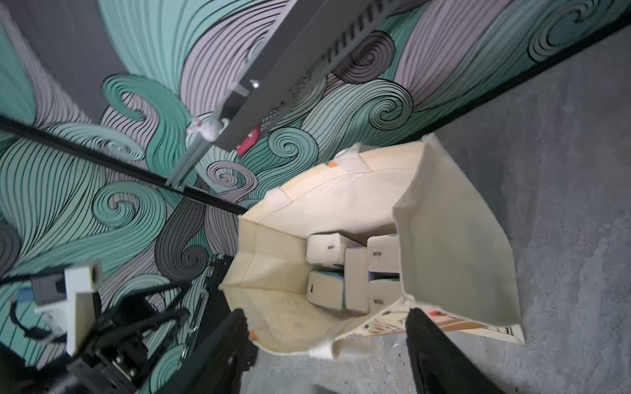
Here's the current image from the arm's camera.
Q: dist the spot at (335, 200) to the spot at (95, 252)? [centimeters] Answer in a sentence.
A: The Euclidean distance from the spot at (335, 200) to the spot at (95, 252) measures 73.4 centimeters.
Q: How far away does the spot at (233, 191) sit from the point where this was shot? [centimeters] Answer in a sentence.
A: The distance between the lens and the spot at (233, 191) is 86.9 centimeters.
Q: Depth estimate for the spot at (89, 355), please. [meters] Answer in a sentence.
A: Seen from the camera, the spot at (89, 355) lies at a depth of 0.236 meters.
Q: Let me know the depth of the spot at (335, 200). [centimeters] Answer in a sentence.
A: Relative to the camera, the spot at (335, 200) sits at a depth of 32.9 centimeters.
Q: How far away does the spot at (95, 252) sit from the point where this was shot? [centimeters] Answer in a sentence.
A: The estimated depth of the spot at (95, 252) from the camera is 62.2 centimeters.
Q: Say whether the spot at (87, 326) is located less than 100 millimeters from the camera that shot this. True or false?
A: false
